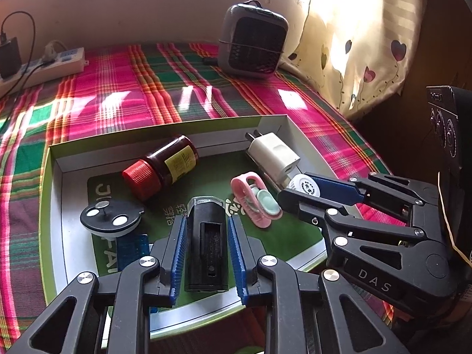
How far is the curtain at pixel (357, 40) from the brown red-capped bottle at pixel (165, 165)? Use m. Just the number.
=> 0.612
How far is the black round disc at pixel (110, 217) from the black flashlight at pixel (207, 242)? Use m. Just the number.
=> 0.065
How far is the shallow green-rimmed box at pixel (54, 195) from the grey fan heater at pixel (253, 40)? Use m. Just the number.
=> 0.348
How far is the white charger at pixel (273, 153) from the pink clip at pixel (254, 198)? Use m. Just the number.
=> 0.047
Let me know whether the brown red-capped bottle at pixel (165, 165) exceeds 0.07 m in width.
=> No.
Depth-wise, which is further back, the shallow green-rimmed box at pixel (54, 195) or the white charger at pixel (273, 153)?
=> white charger
